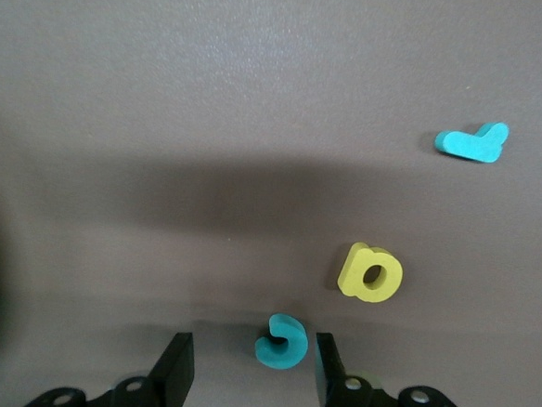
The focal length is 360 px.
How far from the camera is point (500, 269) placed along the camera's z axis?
166mm

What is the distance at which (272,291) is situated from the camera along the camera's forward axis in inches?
6.46

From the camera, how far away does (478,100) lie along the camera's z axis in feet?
0.486

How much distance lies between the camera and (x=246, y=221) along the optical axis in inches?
6.15

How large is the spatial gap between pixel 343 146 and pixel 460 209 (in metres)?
0.061

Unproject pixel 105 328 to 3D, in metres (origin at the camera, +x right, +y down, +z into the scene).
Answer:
(-0.077, 0.058, 0.165)

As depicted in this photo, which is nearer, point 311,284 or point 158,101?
point 158,101

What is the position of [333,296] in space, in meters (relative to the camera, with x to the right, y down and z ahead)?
(0.029, 0.044, 0.166)

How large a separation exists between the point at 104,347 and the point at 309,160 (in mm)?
129

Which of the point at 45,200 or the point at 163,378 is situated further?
the point at 45,200

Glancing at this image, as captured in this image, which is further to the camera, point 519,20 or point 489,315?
point 489,315

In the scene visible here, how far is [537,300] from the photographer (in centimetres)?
17.0

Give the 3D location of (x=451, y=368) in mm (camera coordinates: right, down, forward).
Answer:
(92, 84, 177)

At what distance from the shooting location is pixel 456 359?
0.578 ft

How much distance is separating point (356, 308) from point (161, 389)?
92 millimetres

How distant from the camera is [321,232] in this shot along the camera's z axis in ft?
0.520

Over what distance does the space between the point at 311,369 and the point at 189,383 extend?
0.059 meters

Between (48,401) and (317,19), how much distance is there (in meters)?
0.156

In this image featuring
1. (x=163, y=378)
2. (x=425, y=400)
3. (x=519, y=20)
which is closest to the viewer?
(x=425, y=400)

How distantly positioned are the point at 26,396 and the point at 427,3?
249 millimetres

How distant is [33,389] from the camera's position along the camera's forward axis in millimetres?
170

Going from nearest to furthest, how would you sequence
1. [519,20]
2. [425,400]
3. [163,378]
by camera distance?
[425,400]
[163,378]
[519,20]

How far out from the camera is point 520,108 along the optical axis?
0.490 feet
